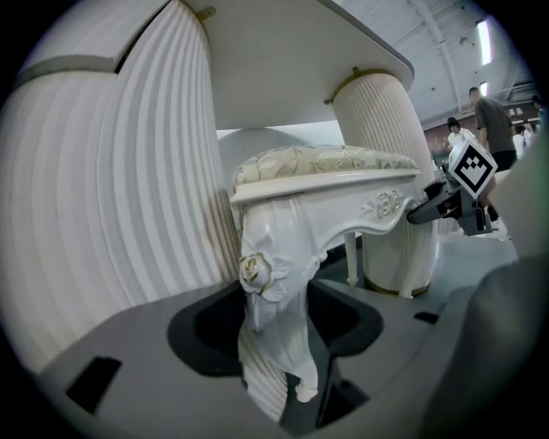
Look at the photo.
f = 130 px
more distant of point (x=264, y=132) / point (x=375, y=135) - point (x=264, y=132)
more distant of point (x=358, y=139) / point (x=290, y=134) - point (x=290, y=134)
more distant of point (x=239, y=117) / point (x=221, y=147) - point (x=221, y=147)
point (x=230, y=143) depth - 506 mm
